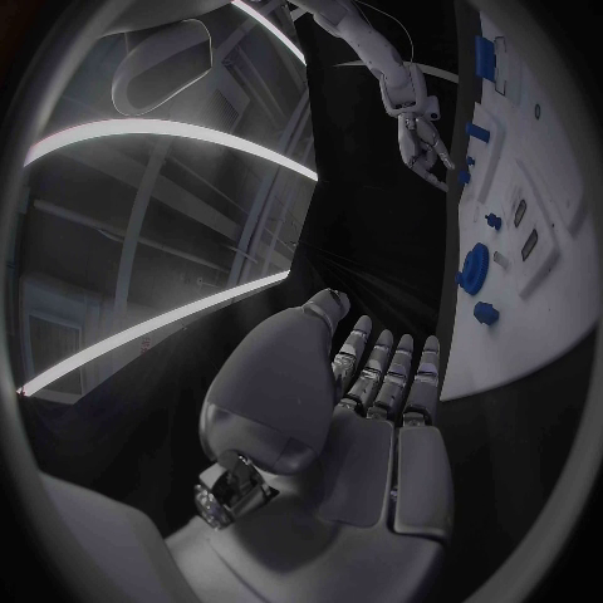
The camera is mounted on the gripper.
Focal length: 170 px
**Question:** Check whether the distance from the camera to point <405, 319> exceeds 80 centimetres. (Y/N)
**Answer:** Y

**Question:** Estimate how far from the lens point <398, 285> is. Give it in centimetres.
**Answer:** It's 116.1 centimetres away.

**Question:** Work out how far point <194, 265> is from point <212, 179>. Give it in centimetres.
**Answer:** Approximately 91.7 centimetres.

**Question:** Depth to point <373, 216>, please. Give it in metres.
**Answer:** Estimated at 1.322 metres.

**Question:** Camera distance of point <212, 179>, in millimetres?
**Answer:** 1795 millimetres from the camera.

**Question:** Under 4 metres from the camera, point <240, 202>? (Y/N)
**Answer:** Y

